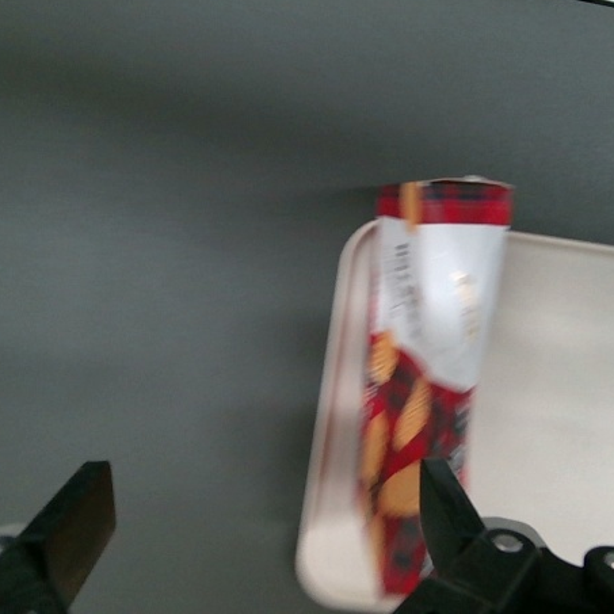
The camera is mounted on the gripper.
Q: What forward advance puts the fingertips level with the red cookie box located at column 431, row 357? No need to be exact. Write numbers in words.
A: Three inches.
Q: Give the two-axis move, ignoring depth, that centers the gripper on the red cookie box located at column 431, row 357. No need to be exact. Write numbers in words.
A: Three inches to the right / zero inches up.
